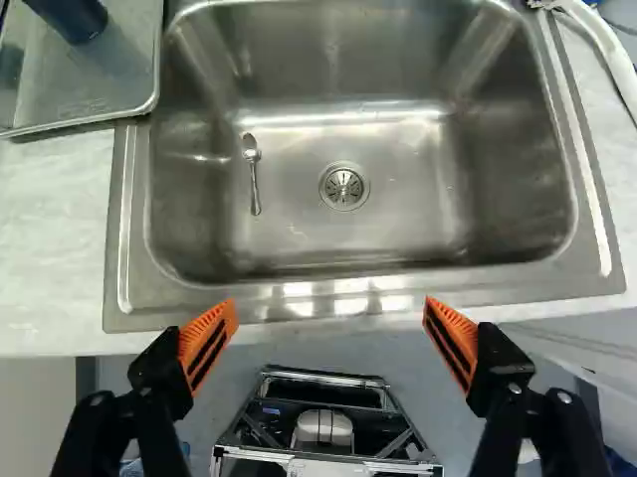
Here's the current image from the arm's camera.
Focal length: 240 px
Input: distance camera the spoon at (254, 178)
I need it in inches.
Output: 20.0 in.
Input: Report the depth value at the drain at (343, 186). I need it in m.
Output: 0.525 m.
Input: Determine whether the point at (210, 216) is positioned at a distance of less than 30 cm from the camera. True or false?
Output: False.
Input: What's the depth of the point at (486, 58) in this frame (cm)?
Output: 40.4 cm.
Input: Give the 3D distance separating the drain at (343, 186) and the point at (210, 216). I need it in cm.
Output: 27.6 cm.
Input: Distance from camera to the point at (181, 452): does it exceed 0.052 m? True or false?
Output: True.
